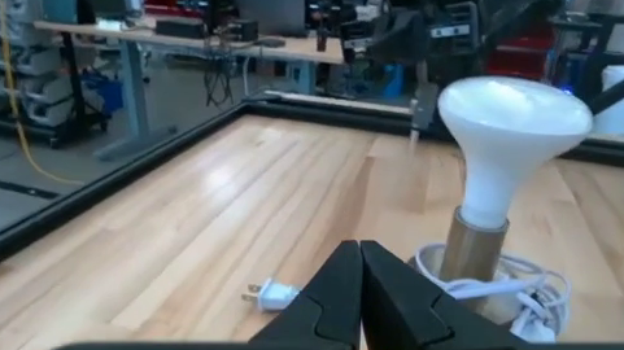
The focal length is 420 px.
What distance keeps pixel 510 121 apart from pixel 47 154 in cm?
307.9

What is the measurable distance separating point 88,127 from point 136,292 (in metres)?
3.145

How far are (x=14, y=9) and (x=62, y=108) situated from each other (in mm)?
630

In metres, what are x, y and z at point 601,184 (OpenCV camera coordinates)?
(0.403, 0.014, 0.568)

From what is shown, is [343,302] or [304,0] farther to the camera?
[304,0]

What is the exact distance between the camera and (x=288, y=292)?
0.318m

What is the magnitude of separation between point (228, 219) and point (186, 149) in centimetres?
21.5

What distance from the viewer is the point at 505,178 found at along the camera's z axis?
272 millimetres

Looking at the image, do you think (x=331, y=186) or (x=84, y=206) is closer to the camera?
(x=84, y=206)

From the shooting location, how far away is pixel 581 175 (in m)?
0.599

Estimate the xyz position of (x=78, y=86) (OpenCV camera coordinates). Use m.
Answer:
(-1.587, -0.603, 2.909)

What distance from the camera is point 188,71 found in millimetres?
4968

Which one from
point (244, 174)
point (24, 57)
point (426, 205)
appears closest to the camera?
point (426, 205)

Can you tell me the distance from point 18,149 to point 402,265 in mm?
3343

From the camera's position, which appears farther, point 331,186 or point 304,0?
point 304,0

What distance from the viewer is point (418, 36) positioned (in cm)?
50.9

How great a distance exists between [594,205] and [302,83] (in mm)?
1885

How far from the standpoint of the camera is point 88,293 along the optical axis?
0.331 m

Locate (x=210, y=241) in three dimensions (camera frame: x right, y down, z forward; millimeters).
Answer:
(-97, 65, 406)

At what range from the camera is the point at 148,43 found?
2199 mm

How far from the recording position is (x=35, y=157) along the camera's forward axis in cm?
270.1

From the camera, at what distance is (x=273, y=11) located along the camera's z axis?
234.3 cm

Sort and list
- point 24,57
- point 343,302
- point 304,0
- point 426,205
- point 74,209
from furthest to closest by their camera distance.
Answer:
point 24,57 → point 304,0 → point 426,205 → point 74,209 → point 343,302
